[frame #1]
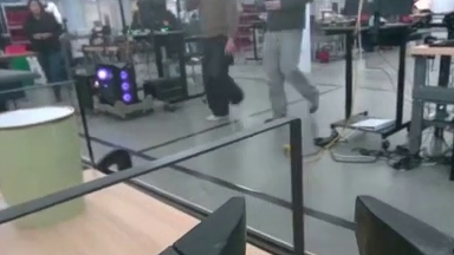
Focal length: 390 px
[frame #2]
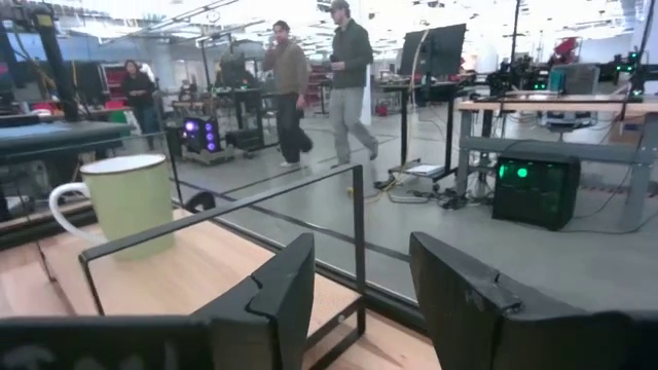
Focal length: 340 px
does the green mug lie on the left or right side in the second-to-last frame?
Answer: left
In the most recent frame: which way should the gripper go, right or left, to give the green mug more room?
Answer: right
